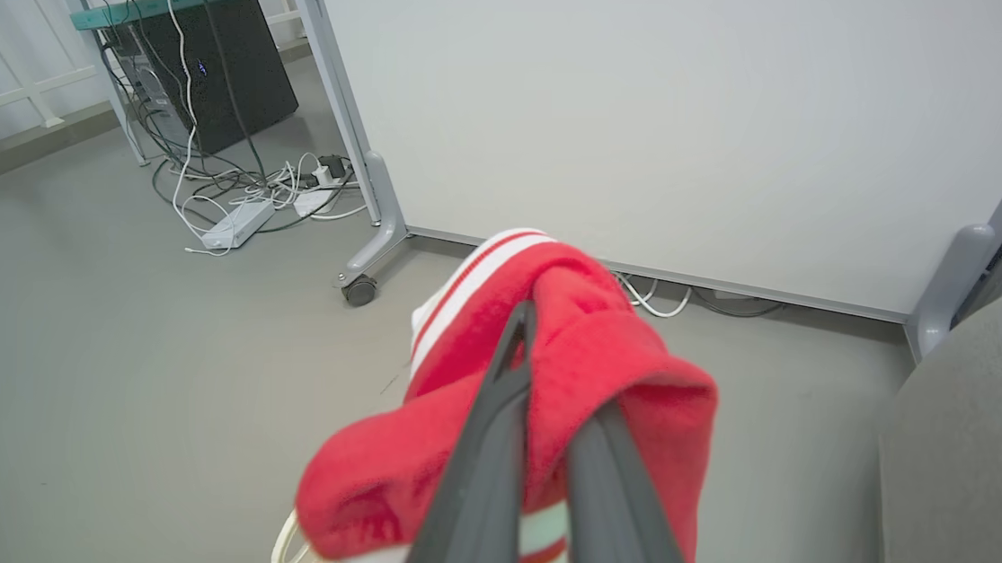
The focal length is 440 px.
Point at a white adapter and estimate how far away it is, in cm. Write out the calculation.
Pixel: (247, 217)
Edges: (211, 249), (266, 201)
Span in pixels = √((266 − 211)² + (249 − 201)²) = 73 px
True span ≈ 19.7 cm
Distance from the camera = focal length × true span ÷ span in pixels = 440 × 19.7 ÷ 73 = 118.7 cm
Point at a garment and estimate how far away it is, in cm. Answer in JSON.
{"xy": [582, 365], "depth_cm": 7.0}
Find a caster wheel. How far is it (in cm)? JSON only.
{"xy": [359, 294], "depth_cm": 84.9}
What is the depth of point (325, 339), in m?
0.801
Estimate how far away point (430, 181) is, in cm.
83.6
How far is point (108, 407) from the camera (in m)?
0.716
